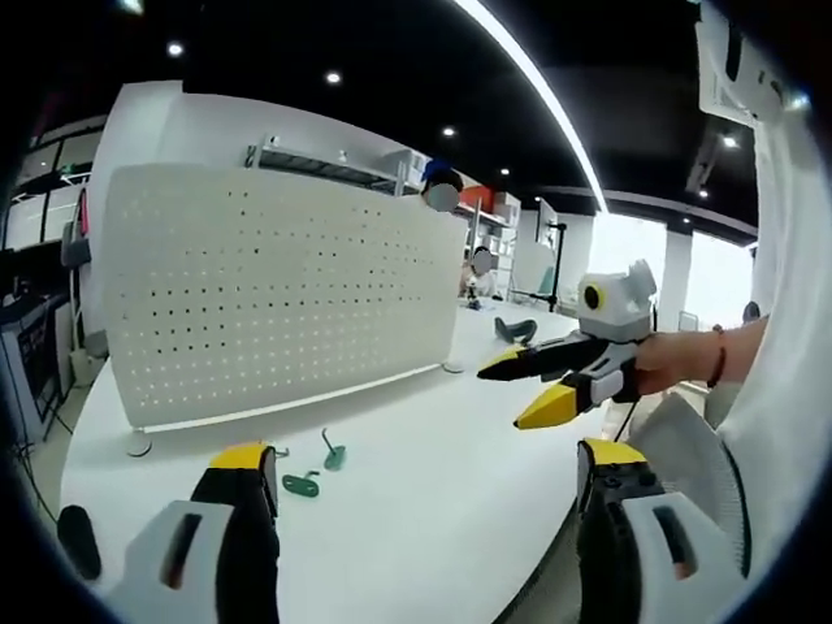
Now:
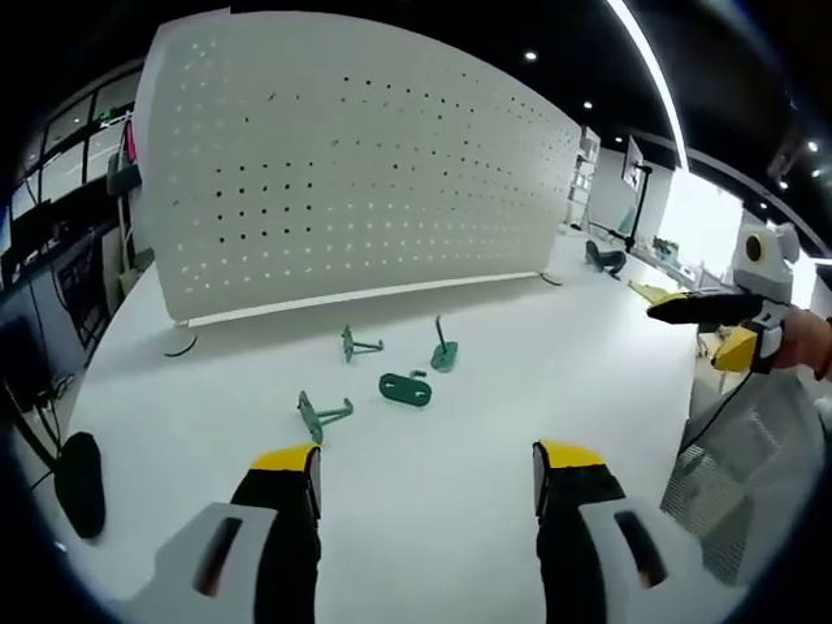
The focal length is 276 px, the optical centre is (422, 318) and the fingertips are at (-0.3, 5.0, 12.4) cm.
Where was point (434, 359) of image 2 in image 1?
[327, 461]
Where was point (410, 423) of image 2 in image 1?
[306, 515]
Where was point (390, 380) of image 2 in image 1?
[289, 479]
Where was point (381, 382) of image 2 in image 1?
[283, 481]
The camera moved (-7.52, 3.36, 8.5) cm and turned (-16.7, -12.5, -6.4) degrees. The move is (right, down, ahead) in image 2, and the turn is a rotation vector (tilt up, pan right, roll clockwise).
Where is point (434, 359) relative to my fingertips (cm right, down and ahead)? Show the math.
Match in image 1: (327, 461)
Lens distortion: too large to triangulate
Estimated depth ≈ 28.2 cm
Right of the camera = (x − centre x) × depth ÷ focal length = (434 − 422) × 28.2 ÷ 276 = 1.2 cm
Down from the camera = (y − centre y) × depth ÷ focal length = (359 − 318) × 28.2 ÷ 276 = 4.2 cm
Offset = (right, down, depth) − fingertips = (1.2, 4.2, 28.2) − (-0.3, 5.0, 12.4) = (1.5, -0.8, 15.8) cm
If I closed now, would that point be between the fingertips? no
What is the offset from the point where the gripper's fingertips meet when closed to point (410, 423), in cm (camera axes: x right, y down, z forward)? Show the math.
Match in image 1: (306, 515)
Lens distortion: too large to triangulate
Estimated depth ≈ 21.2 cm
Right of the camera ≈ -1.0 cm
Down from the camera ≈ 8.5 cm
Offset = (right, down, depth) − fingertips = (-1.0, 8.5, 21.2) − (-0.3, 5.0, 12.4) = (-0.7, 3.5, 8.8) cm
If I closed now, would that point be between the fingertips? no
